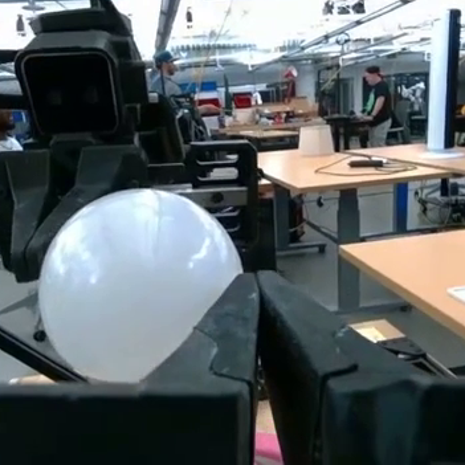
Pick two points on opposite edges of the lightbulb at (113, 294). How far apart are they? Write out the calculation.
True size ~ 5.6 cm
Opposite edges: (62, 357), (192, 201)
Apparent size = sqrt((192 - 62)**2 + (357 - 201)**2) = 203 px
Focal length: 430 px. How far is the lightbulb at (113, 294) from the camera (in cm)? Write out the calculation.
Depth = focal length * true size / apparent size = 430 * 5.6 / 203 = 11.9 cm
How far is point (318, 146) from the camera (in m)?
2.711
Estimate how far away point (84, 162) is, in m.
0.190
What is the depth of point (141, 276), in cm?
11.2
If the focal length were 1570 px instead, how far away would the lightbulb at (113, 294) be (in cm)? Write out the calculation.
Depth = focal length * true size / apparent size = 1570 * 5.6 / 203 = 43.3 cm
